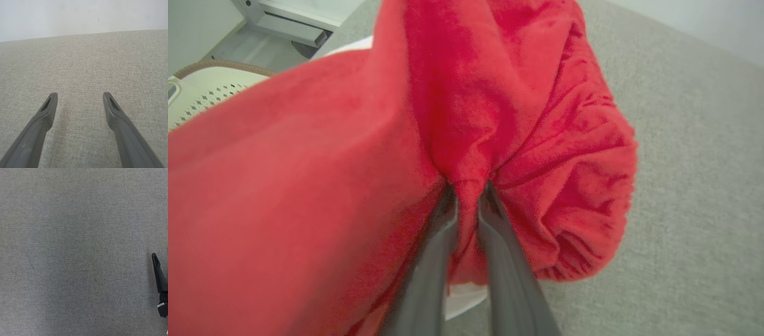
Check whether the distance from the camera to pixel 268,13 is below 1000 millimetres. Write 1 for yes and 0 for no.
1

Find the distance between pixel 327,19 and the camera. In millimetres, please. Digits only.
502

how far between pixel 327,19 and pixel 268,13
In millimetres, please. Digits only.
140

